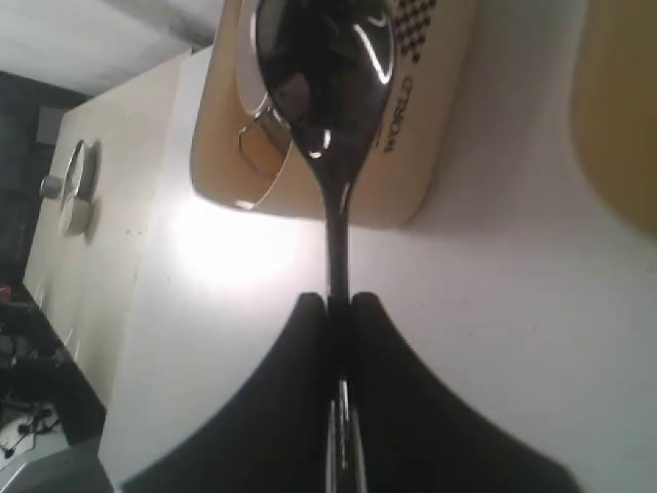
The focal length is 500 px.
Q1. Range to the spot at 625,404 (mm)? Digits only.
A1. 277

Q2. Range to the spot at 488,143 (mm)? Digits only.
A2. 376

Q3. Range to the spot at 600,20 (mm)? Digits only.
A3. 210

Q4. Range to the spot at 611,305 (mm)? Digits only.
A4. 291

